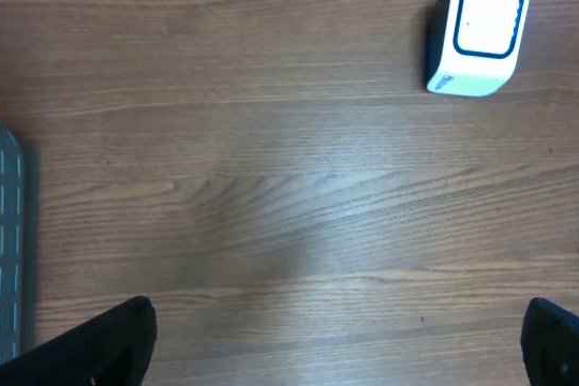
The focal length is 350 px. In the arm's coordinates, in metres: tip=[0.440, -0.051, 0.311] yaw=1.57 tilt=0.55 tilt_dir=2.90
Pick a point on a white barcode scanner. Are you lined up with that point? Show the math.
White barcode scanner: at (476, 27)
Where the gripper would land: (293, 244)
Offset right in the image ≈ 0.190 m
Offset up in the image ≈ 0.238 m
Image right, in the arm's axes = (cos(yaw), sin(yaw)) = (cos(1.57), sin(1.57)) = (0.001, 1.000)
Image up, in the arm's axes = (-sin(yaw), cos(yaw)) = (-1.000, 0.001)
Move = offset right · image right + offset up · image up = 0.190 · (0.001, 1.000) + 0.238 · (-1.000, 0.001) = (-0.238, 0.190) m
Target = tip + move = (0.440, -0.051) + (-0.238, 0.190) = (0.202, 0.139) m
Length of the move = √((-0.238)² + 0.190²) = 0.305 m
Lined up (within 0.02 m)? 0.305 ≥ 0.02, so no
